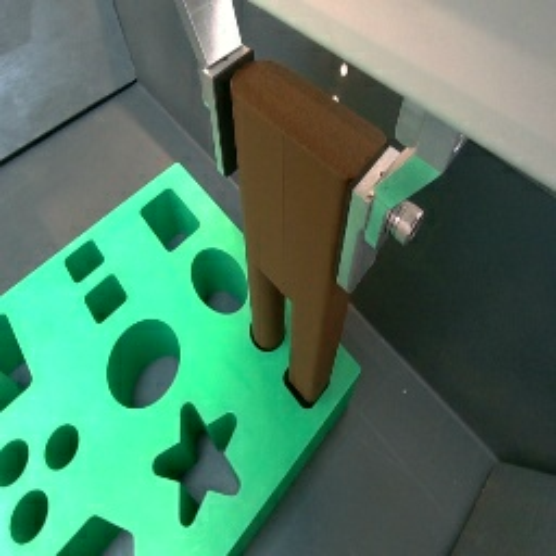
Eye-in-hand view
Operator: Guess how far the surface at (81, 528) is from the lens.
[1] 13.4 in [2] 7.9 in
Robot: 2
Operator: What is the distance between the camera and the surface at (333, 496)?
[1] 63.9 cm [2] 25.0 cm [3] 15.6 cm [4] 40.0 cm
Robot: 2
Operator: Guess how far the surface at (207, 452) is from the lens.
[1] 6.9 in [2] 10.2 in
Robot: 2
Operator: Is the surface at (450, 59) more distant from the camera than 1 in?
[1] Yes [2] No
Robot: 1
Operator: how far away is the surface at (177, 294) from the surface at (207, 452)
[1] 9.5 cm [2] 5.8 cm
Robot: 1
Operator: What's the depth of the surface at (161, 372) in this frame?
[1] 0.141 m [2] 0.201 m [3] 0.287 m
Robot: 3
